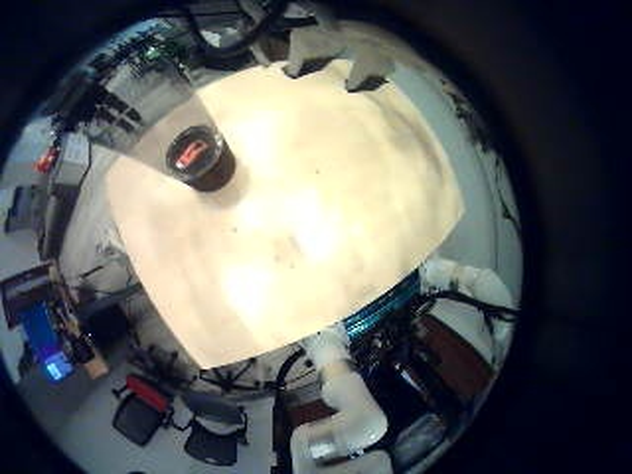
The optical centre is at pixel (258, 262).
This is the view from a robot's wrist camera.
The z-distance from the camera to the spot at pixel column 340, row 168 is 0.26 m.
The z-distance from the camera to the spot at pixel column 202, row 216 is 0.31 m.
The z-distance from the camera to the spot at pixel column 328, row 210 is 0.28 m.
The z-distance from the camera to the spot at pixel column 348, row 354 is 0.30 m.
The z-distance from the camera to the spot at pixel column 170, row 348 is 1.36 m.
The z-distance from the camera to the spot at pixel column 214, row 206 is 0.31 m.
